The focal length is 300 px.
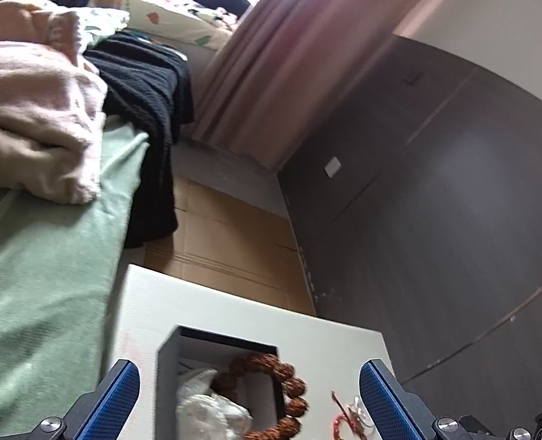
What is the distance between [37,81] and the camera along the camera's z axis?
0.270m

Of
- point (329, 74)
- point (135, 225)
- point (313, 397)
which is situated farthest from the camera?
point (329, 74)

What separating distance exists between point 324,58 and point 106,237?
4.655 feet

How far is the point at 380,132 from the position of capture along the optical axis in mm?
1207

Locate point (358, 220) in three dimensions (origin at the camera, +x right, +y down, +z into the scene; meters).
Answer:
(0.343, -0.007, 1.143)

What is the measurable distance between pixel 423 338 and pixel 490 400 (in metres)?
0.280

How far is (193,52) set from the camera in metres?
1.301

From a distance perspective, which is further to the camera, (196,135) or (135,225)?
(196,135)

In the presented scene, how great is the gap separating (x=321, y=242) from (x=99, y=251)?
1.066 metres

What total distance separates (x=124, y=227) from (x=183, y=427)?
26.9 centimetres

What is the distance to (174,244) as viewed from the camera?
0.973 m

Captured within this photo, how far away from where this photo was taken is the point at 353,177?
125.6cm

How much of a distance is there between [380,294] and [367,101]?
958mm

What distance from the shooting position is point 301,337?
37.3cm

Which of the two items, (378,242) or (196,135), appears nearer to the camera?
(378,242)

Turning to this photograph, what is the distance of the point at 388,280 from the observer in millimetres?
914

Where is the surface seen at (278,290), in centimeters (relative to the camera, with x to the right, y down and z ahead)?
(3.2, 26.6, 110.9)

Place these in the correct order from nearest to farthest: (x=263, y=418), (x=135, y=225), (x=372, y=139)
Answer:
(x=263, y=418) → (x=135, y=225) → (x=372, y=139)

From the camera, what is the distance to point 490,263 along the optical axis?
25.16 inches

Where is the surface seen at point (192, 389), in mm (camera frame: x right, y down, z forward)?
(-62, 133, 203)

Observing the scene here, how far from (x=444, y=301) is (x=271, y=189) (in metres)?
1.151

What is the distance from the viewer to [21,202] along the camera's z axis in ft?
0.833

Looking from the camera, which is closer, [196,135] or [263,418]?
[263,418]
